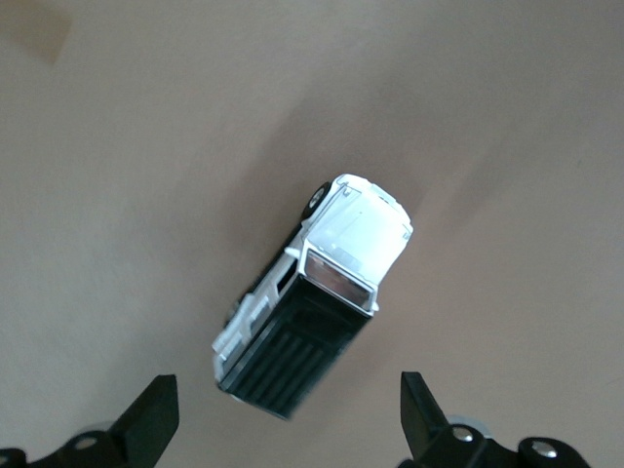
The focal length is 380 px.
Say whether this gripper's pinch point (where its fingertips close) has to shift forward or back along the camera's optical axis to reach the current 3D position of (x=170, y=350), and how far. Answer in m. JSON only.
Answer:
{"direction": "forward", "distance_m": 0.055}

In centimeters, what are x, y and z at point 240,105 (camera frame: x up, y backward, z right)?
(6.5, -18.4, -3.6)

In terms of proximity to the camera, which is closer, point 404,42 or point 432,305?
point 404,42

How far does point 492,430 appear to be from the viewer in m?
0.27

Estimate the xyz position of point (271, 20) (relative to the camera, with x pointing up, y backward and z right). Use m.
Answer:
(0.101, -0.174, -0.020)

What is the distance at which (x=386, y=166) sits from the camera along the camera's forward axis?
0.20 meters

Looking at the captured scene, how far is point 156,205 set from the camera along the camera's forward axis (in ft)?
0.63

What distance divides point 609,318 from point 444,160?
0.17 m

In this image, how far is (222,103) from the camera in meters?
0.18

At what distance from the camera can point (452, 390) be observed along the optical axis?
0.26m

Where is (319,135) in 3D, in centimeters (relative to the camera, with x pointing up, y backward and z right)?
(5.3, -19.3, 0.2)

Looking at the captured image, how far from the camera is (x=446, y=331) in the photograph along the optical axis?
0.24 meters

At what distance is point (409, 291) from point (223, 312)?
0.363ft

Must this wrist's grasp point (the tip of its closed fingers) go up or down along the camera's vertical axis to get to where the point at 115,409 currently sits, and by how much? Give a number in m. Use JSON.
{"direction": "down", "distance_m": 0.041}

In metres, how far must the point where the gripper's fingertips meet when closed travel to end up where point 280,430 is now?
0.11

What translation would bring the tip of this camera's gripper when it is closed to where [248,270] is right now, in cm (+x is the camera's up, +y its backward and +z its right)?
(4.4, -4.7, -2.7)

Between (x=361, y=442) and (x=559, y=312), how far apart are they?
0.16 meters

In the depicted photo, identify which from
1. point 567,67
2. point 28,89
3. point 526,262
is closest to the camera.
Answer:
point 28,89

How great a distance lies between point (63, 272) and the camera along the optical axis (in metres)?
0.20

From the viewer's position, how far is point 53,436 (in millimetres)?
226

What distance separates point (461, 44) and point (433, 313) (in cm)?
15.2

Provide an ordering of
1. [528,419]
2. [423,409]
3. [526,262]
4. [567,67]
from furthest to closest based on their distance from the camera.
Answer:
[528,419] > [526,262] > [567,67] > [423,409]

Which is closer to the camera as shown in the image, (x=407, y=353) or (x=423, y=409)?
(x=423, y=409)

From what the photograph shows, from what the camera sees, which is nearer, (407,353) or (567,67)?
(567,67)

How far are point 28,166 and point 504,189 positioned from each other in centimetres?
24.9

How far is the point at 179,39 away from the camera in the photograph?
0.17 m

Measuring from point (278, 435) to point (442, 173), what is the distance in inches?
7.69
